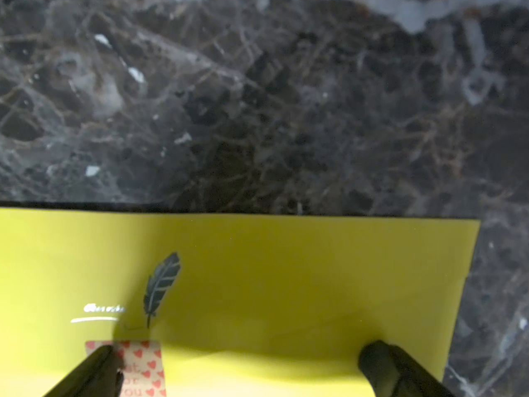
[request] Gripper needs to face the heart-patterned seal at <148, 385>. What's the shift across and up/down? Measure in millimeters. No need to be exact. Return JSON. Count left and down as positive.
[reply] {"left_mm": 35, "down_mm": 12}
